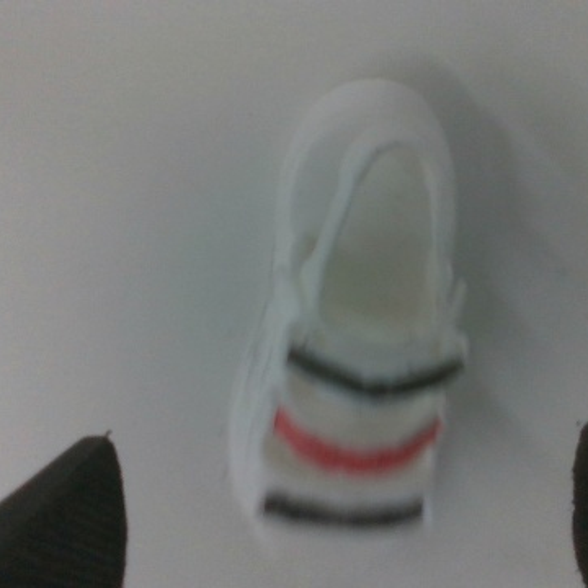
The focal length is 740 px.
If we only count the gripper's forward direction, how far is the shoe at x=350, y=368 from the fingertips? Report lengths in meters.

around 0.047 m

